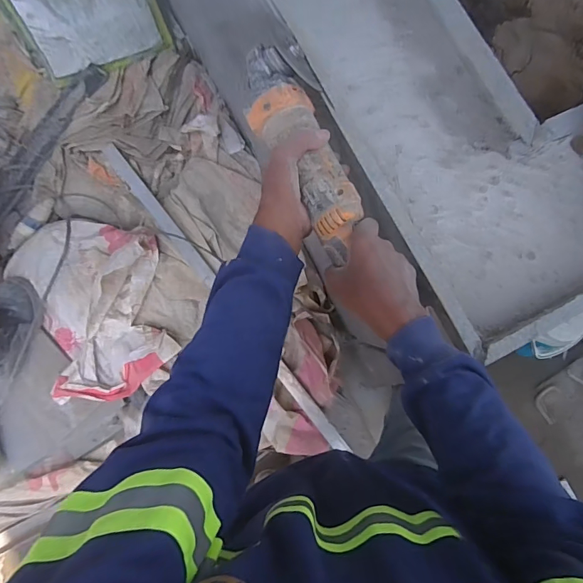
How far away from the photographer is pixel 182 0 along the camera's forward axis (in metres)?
1.423

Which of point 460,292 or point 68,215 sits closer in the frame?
point 460,292

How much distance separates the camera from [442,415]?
360mm

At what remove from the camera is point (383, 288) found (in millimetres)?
395

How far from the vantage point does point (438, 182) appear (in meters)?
0.506

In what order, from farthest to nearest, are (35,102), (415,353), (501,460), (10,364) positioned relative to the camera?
(35,102)
(10,364)
(415,353)
(501,460)

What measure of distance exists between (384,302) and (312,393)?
825mm

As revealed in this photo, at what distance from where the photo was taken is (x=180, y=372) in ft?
1.269

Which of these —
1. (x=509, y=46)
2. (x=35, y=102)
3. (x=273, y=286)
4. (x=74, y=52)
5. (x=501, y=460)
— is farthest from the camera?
(x=35, y=102)

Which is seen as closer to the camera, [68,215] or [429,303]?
[429,303]

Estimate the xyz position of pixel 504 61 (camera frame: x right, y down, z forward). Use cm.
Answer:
(28.1, -29.9, 52.0)

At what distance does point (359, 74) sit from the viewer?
545 mm

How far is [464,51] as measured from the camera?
528 mm

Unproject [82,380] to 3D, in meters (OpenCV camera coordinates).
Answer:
(-0.577, 0.254, 1.259)

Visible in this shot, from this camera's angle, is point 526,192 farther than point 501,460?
Yes

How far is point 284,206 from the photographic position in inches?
17.85

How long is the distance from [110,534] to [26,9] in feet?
5.123

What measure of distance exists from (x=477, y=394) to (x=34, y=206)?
140.3 cm

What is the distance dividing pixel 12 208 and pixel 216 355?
4.319ft

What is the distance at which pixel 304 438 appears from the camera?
1.145 meters

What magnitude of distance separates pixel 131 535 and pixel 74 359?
1.129 m

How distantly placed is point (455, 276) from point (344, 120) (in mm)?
227

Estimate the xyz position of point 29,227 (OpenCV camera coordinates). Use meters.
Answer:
(-0.749, -0.182, 1.337)
